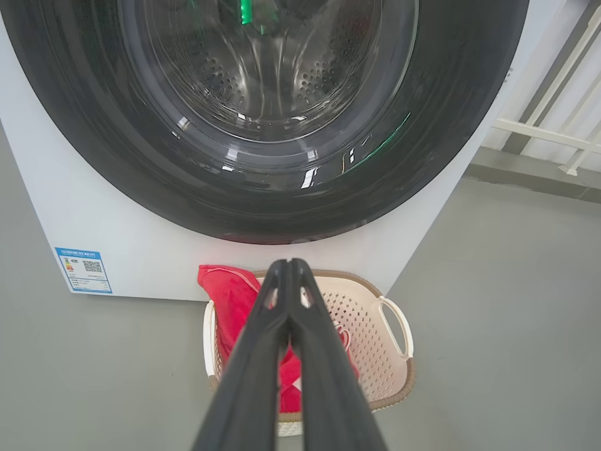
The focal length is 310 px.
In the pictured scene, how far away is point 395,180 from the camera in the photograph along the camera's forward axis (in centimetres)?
42.9

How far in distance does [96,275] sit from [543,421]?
3.111 feet

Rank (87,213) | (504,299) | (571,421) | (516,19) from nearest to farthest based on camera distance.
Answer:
(516,19) → (87,213) → (571,421) → (504,299)

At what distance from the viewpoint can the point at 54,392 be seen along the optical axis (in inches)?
16.07

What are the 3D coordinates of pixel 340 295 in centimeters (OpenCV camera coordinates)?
(7.6, 13.2, 57.1)

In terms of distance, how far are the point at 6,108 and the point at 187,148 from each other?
0.198 meters

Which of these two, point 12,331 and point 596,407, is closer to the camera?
point 12,331

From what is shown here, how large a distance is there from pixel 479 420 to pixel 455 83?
624mm

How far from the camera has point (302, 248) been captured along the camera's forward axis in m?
0.532

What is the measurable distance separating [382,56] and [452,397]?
64.1cm

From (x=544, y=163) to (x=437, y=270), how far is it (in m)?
1.090

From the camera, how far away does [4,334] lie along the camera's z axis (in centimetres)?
44.1

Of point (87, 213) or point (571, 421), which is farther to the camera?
point (571, 421)

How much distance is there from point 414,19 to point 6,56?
0.425m

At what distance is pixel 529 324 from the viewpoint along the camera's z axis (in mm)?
870

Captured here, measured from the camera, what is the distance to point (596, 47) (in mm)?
1217

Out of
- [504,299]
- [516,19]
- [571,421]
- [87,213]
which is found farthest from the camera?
[504,299]

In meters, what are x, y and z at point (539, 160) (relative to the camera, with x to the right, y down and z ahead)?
(1.191, -0.327, 1.529)

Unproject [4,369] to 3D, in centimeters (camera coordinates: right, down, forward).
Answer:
(-44.5, 21.6, 40.7)

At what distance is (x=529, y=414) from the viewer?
2.061 ft

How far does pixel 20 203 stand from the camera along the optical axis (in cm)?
64.1

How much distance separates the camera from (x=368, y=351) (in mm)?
557

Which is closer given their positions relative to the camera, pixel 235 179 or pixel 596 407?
pixel 235 179
